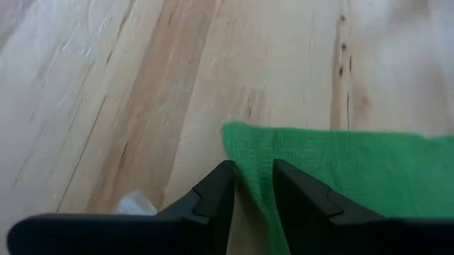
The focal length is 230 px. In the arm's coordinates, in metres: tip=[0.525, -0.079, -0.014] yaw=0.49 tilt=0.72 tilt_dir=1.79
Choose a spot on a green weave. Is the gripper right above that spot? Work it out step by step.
Green weave: pixel (388, 169)
Going straight down, the gripper lands at: (249, 169)
Gap right in the image ≈ 0.071 m
Gap up in the image ≈ 0.002 m
Image right, in the arm's axes = (cos(yaw), sin(yaw)) = (cos(0.49), sin(0.49)) = (0.882, 0.471)
Image up, in the arm's axes = (-sin(yaw), cos(yaw)) = (-0.471, 0.882)
Move = gap right · image right + gap up · image up = 0.071 · (0.882, 0.471) + 0.002 · (-0.471, 0.882) = (0.062, 0.035) m
Target = tip + move = (0.525, -0.079) + (0.062, 0.035) = (0.587, -0.044) m
Length of the move = √(0.062² + 0.035²) = 0.071 m
Lined up (within 0.02 m)? 0.071 ≥ 0.02, so no
